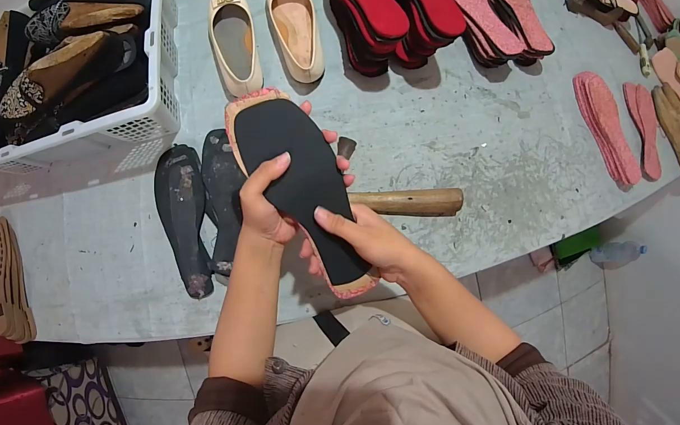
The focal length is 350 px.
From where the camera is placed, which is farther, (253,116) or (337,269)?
(337,269)

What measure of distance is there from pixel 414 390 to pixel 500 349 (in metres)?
0.161

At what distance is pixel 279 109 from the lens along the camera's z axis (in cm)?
31.5

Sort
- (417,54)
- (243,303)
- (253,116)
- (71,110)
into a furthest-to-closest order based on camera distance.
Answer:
1. (417,54)
2. (71,110)
3. (243,303)
4. (253,116)

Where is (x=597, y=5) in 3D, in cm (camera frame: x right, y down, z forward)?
(67.7, -49.8, 57.8)

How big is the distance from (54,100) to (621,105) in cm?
111.2

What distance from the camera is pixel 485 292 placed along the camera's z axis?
1266 mm

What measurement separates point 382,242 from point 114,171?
0.492m

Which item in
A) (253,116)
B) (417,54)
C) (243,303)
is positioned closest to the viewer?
(253,116)

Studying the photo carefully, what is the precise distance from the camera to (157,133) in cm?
52.6

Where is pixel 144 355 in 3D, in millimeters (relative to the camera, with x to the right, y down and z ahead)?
(-757, 594, 1127)

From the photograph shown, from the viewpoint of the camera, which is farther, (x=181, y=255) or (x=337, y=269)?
(x=181, y=255)

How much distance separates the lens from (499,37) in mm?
509

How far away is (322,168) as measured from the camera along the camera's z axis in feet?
1.070

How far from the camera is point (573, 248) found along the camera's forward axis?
1.255m

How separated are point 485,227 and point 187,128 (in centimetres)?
52.8

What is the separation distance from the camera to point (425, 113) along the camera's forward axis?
55.9 cm

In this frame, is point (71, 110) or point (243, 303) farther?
point (71, 110)

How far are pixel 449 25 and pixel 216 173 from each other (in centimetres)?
41.8

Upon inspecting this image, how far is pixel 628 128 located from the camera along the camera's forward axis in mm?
579

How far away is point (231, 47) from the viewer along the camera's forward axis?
513 millimetres

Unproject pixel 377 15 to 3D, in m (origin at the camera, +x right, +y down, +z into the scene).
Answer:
(0.055, -0.274, 0.427)

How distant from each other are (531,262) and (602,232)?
0.392m
